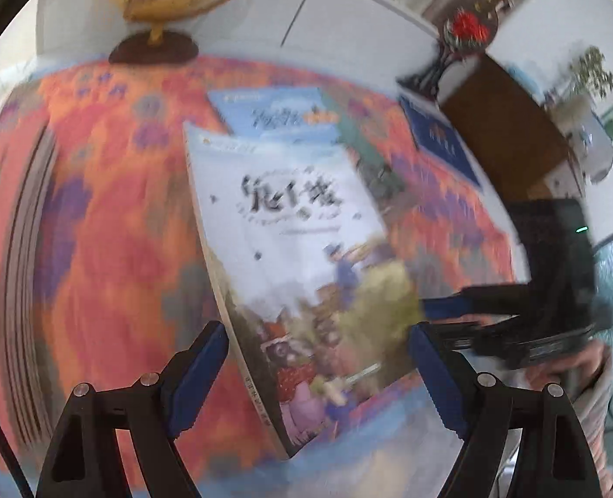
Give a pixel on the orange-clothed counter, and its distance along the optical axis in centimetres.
(x=117, y=245), 15 centimeters

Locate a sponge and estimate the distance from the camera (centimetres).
No sponge in view.

